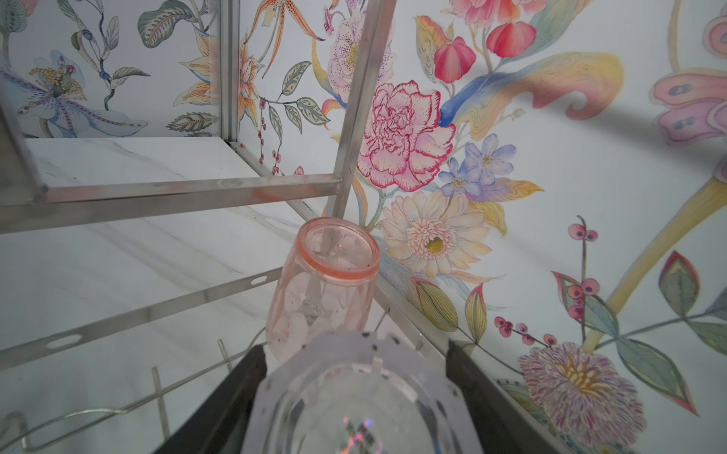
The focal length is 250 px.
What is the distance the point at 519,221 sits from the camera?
0.831ft

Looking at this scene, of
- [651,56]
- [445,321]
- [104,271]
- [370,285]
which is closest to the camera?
[370,285]

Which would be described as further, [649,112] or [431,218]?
[431,218]

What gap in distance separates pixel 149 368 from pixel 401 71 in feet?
1.202

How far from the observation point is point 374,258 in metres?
0.163

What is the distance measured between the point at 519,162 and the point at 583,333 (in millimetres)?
159

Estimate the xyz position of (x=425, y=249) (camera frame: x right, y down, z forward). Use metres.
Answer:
(0.092, 0.041, 0.326)

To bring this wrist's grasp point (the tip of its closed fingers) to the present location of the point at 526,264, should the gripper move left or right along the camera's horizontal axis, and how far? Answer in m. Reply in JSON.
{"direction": "right", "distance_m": 0.175}

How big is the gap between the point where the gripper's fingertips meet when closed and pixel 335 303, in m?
0.057

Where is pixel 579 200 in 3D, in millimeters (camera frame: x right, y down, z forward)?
(196, -12, 221)

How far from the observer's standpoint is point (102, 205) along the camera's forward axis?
11.1 cm

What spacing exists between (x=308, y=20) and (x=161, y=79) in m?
0.335

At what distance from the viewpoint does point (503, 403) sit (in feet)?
0.213

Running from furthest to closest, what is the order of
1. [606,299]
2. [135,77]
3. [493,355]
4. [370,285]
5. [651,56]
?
[135,77]
[493,355]
[606,299]
[651,56]
[370,285]

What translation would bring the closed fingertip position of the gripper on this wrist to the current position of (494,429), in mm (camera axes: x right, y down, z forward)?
(36, 0, -31)

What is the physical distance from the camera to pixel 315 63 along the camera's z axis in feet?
1.326

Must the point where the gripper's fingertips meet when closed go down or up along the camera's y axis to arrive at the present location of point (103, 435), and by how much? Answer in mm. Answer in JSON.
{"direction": "down", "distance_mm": 80}

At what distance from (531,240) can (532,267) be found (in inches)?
1.04

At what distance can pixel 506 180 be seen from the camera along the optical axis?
0.255m

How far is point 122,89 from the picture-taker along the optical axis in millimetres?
480

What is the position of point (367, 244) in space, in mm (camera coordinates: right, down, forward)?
(9, 19, 174)

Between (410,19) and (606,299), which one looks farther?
(410,19)

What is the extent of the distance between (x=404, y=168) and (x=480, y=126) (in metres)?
0.098

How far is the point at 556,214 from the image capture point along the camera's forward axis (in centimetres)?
23.3

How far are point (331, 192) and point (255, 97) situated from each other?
0.457 m

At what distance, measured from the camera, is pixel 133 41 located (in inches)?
18.00

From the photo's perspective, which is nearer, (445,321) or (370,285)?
(370,285)
